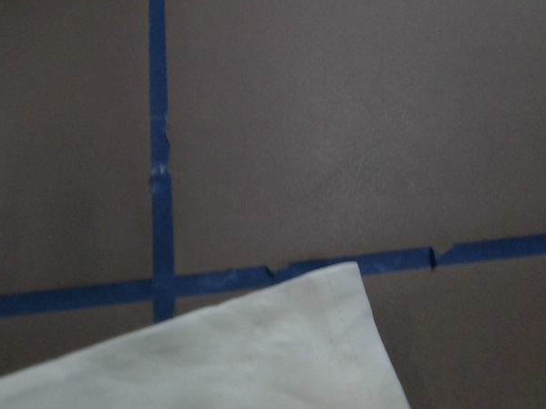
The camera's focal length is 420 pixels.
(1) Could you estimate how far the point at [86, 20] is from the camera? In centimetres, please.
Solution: ~26.0 cm
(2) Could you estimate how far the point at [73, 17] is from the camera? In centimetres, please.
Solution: ~26.0 cm
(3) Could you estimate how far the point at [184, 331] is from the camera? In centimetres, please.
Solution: ~16.7 cm
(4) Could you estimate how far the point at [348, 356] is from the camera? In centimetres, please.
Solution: ~16.8 cm
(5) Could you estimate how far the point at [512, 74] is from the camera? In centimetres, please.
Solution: ~24.8 cm
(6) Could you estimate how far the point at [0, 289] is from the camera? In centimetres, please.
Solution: ~18.8 cm
